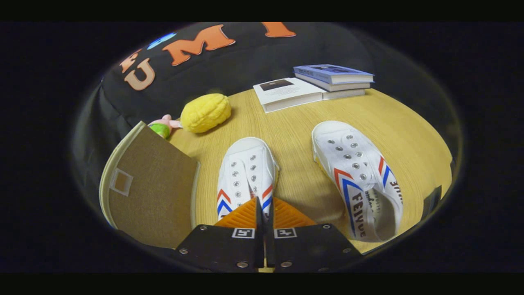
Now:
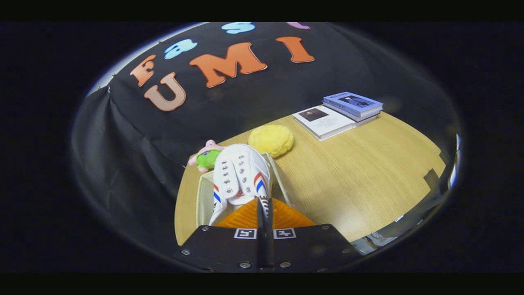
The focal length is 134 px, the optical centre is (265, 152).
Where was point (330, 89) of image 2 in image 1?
[312, 62]
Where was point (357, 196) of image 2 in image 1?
hidden
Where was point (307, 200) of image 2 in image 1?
[206, 194]
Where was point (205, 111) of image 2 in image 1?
[171, 87]
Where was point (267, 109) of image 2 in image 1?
[233, 82]
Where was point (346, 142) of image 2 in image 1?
[301, 116]
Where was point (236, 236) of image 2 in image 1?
on the gripper
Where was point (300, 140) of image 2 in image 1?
[242, 113]
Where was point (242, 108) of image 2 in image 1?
[205, 82]
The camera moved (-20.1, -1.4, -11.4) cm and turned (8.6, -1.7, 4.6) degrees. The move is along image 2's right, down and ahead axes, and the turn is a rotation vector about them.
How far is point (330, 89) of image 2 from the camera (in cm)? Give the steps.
In image 1: (312, 62)
Lens distortion: too large to triangulate
Estimated depth ≈ 72.8 cm
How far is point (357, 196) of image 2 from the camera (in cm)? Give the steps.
In image 1: hidden, so can't triangulate
Estimated depth ≈ 25.9 cm
